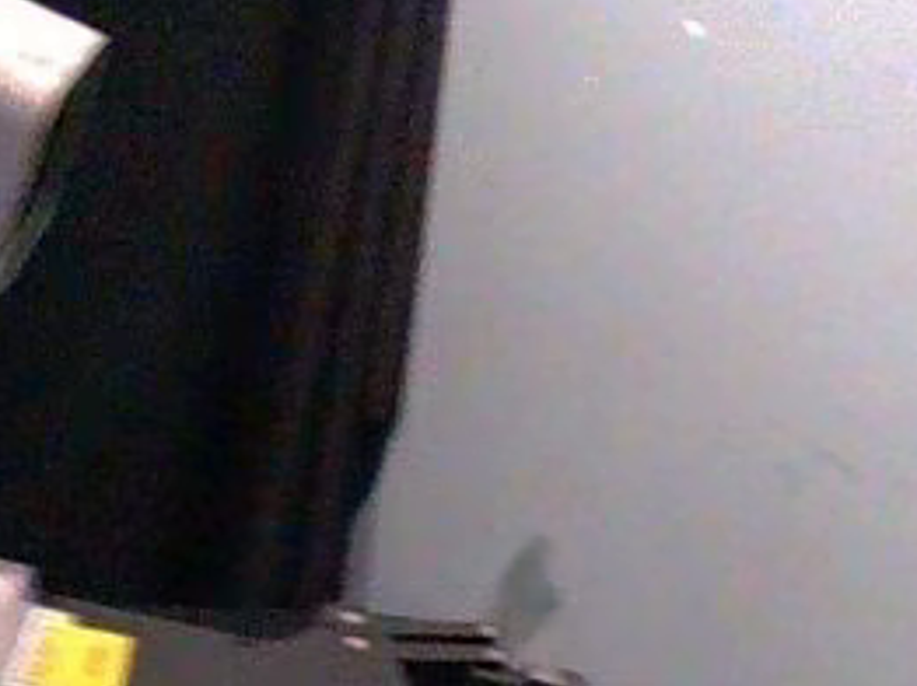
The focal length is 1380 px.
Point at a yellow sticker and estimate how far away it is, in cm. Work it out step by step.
Location: (61, 663)
Opposite edges: (19, 647), (128, 674)
Size in the image = sqrt((128 - 19)^2 + (674 - 647)^2) = 112 px
True size ≈ 2.6 cm
Depth = focal length * true size / size in the image = 1380 * 2.6 / 112 = 32.0 cm
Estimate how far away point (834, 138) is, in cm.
62.1
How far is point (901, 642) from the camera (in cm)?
57.3
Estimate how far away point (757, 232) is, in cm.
66.3
